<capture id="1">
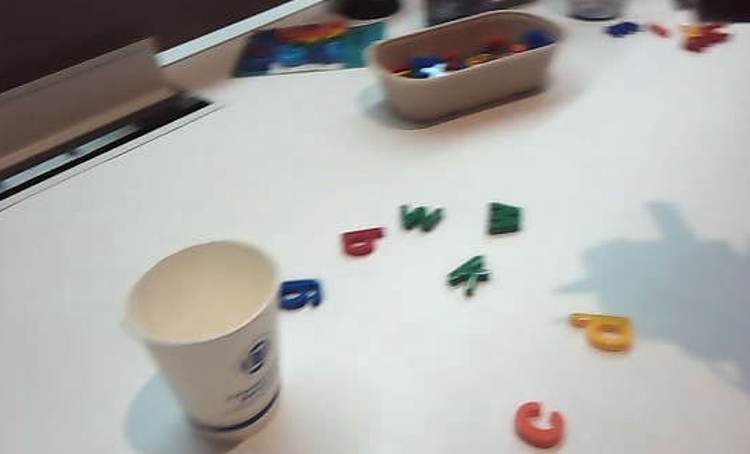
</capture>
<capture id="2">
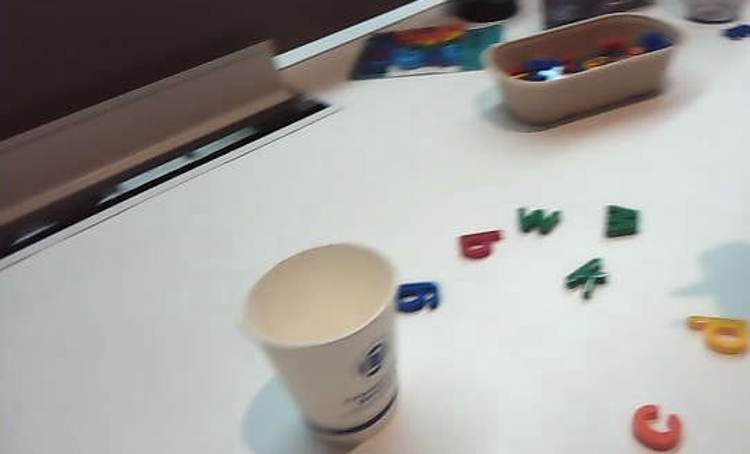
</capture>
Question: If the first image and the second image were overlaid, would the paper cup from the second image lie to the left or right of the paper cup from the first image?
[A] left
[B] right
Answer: [B] right

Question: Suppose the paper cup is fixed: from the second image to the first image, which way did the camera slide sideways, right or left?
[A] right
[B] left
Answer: [A] right

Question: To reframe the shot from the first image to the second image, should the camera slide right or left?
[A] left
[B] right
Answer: [A] left

